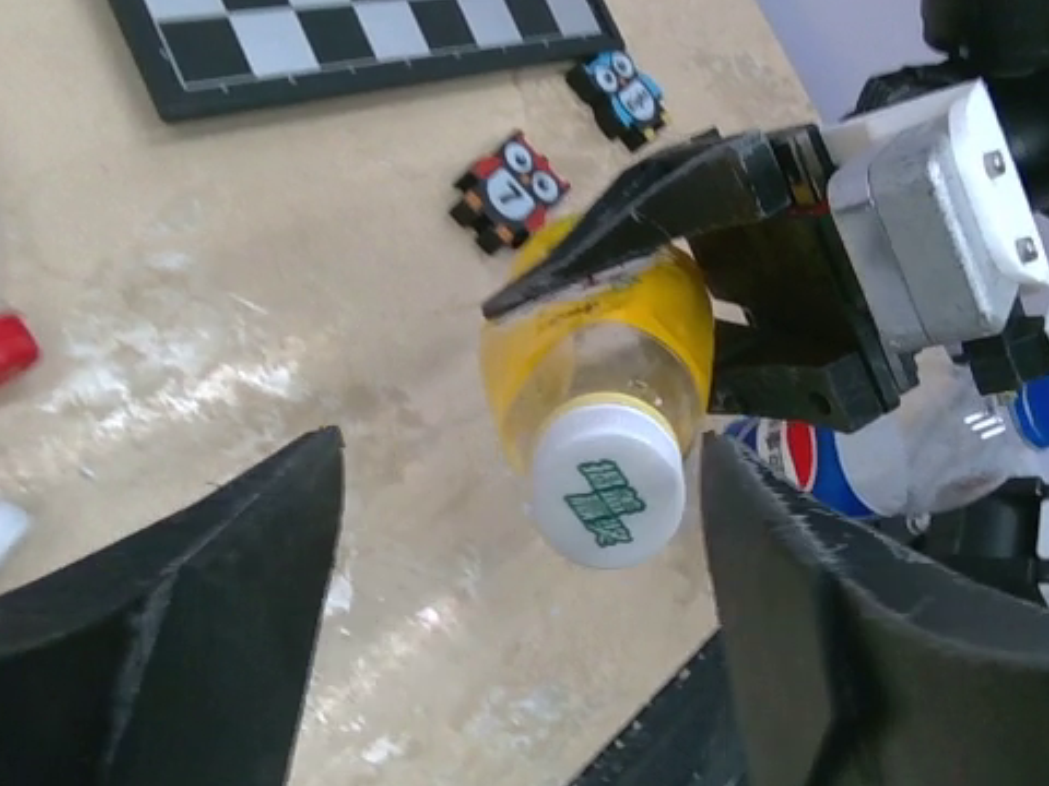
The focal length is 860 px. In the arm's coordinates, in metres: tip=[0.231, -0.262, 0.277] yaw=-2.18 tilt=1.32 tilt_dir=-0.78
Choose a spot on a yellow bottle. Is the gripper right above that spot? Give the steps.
Yellow bottle: at (597, 376)
Where the gripper would land: (196, 592)
Error right in the picture ≈ 0.032 m
Error up in the picture ≈ 0.026 m
Picture right, in the arm's axes = (cos(yaw), sin(yaw)) = (cos(-2.18), sin(-2.18)) = (-0.572, -0.820)
Picture up, in the arm's axes = (-sin(yaw), cos(yaw)) = (0.820, -0.572)
Move = error right × picture right + error up × picture up = 0.032 × (-0.572, -0.820) + 0.026 × (0.820, -0.572) = (0.003, -0.041) m
Goal = tip + move = (0.231, -0.262) + (0.003, -0.041) = (0.234, -0.303) m
Length of the move = √(0.003² + (-0.041)²) = 0.041 m
Lined up (within 0.02 m)? 0.041 ≥ 0.02, so no
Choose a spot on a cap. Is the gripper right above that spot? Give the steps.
Cap: at (606, 459)
Where the gripper would land: (196, 592)
Error right in the picture ≈ 0.024 m
Error up in the picture ≈ 0.003 m
Picture right, in the arm's axes = (cos(yaw), sin(yaw)) = (cos(-2.18), sin(-2.18)) = (-0.572, -0.820)
Picture up, in the arm's axes = (-sin(yaw), cos(yaw)) = (0.820, -0.572)
Move = error right × picture right + error up × picture up = 0.024 × (-0.572, -0.820) + 0.003 × (0.820, -0.572) = (-0.011, -0.021) m
Goal = tip + move = (0.231, -0.262) + (-0.011, -0.021) = (0.220, -0.283) m
Length of the move = √((-0.011)² + (-0.021)²) = 0.024 m
Lined up (within 0.02 m)? 0.024 ≥ 0.02, so no
